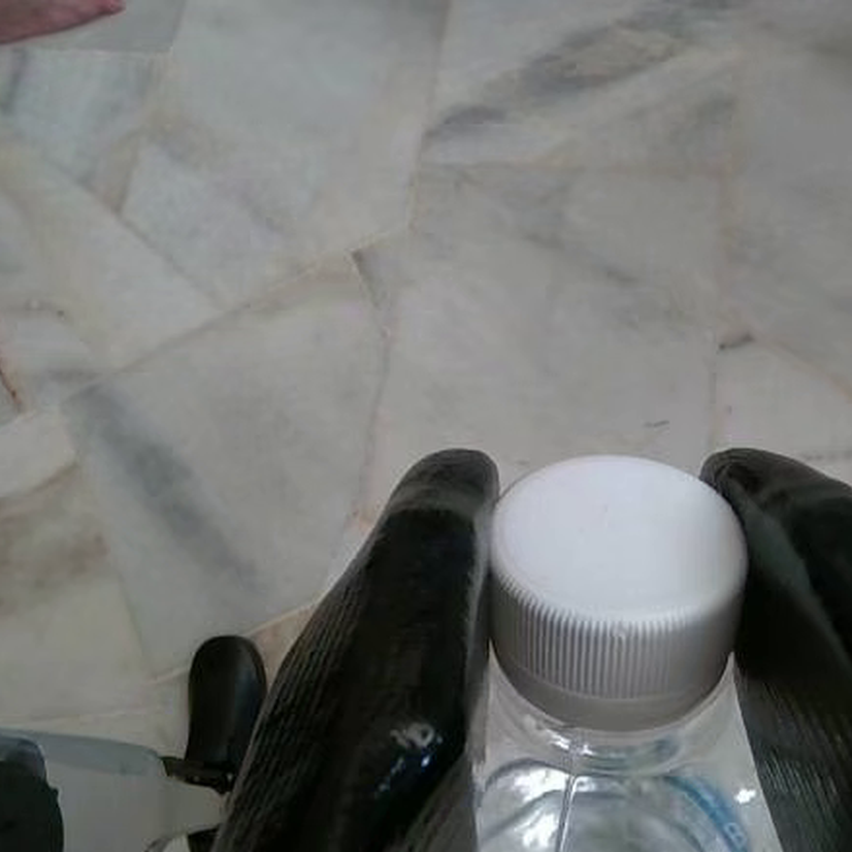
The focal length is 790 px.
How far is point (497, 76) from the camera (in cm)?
86.7
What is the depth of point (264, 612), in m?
0.713
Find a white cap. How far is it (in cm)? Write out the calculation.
Position in the image: (620, 554)
Edges: (619, 457), (619, 728)
Size in the image = 728 - 457 = 271 px
Real size ≈ 3.0 cm
Depth = focal length × real size / size in the image = 790 × 3.0 / 271 = 8.7 cm
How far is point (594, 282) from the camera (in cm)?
77.9
